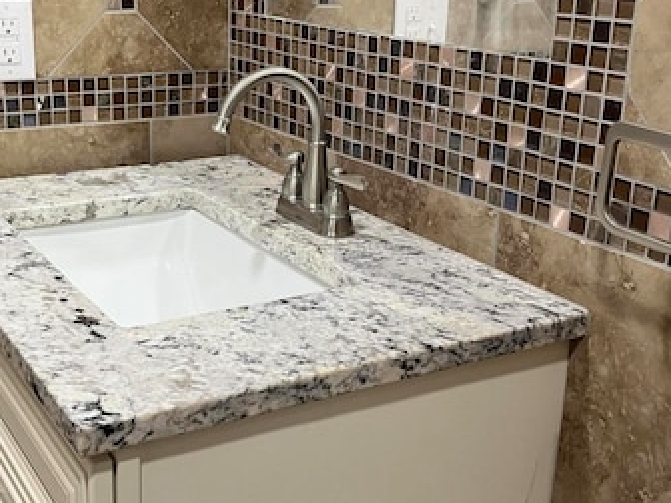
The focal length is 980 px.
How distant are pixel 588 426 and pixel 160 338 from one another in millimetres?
467

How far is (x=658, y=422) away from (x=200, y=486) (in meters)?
0.45

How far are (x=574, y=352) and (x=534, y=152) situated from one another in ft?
0.72

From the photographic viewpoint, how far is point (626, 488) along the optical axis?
104 cm

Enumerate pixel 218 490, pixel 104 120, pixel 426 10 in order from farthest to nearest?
pixel 104 120 → pixel 426 10 → pixel 218 490

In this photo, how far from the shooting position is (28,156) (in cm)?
150

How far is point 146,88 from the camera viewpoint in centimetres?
157

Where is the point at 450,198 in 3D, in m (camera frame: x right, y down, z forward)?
(0.14, -0.07, 1.22)

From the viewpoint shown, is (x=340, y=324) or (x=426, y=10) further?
(x=426, y=10)

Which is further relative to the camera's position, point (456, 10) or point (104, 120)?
point (104, 120)

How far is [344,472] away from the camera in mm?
937

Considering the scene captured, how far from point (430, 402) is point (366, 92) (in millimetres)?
516

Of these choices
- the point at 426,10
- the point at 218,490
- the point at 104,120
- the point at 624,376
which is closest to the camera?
the point at 218,490

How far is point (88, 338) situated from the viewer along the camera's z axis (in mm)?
911

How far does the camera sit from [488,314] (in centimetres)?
102

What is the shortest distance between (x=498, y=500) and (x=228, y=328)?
1.15 ft

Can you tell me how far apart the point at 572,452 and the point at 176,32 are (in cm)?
90

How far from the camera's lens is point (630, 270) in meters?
1.00

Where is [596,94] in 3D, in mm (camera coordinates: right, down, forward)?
(261, -159, 1011)

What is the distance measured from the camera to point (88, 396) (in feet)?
2.62

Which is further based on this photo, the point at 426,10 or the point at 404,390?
the point at 426,10

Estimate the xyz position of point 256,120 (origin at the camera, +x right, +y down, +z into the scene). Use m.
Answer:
(-0.13, -0.21, 1.59)

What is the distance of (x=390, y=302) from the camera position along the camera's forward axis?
104 cm
